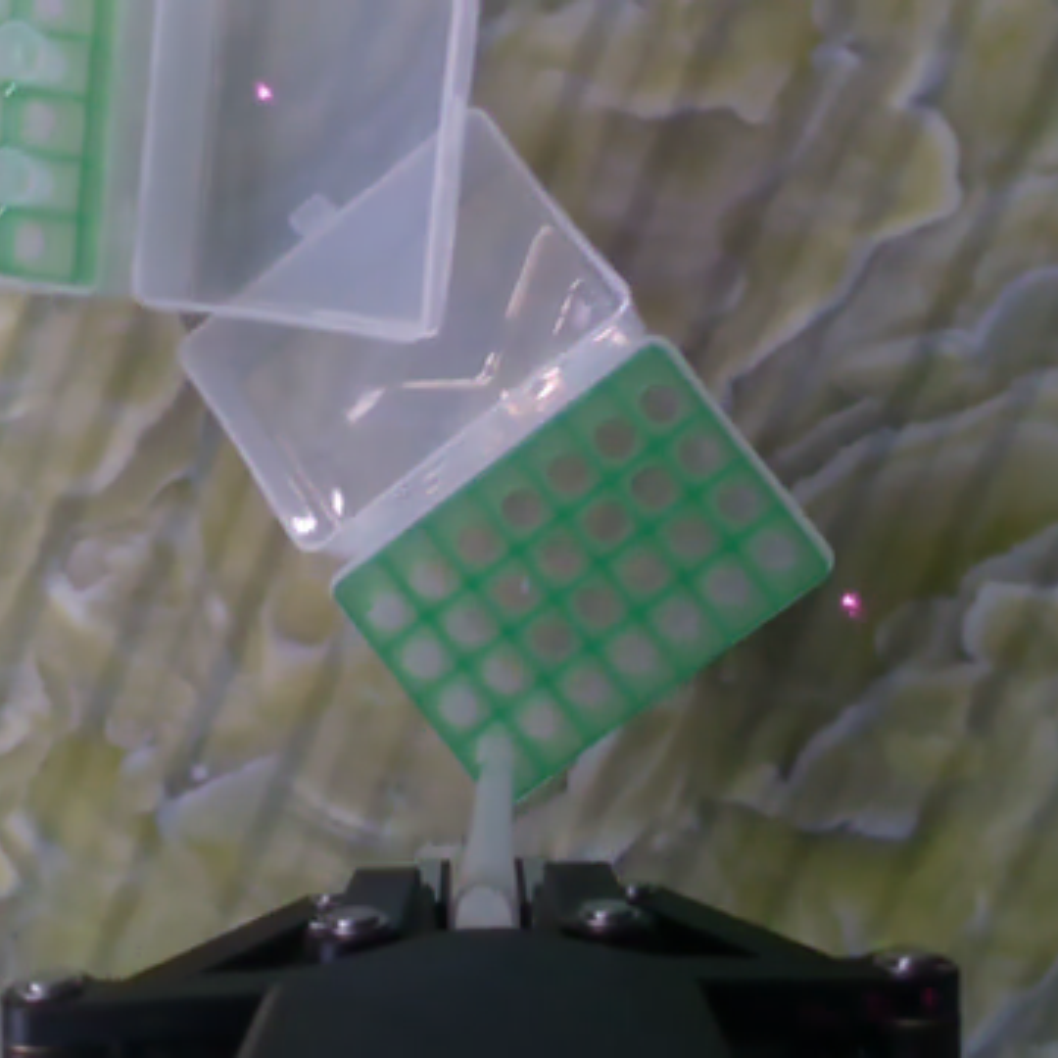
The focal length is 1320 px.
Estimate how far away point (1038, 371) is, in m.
0.495
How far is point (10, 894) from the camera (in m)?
0.541
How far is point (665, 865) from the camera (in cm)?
52.6
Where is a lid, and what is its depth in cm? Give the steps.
Pixel: (368, 424)
Endpoints: (253, 469), (567, 221)
Apparent size = sqrt((567 - 253)^2 + (469 - 221)^2) = 400 px
Real size ≈ 13.8 cm
Depth = focal length * real size / apparent size = 1320 * 13.8 / 400 = 45.5 cm
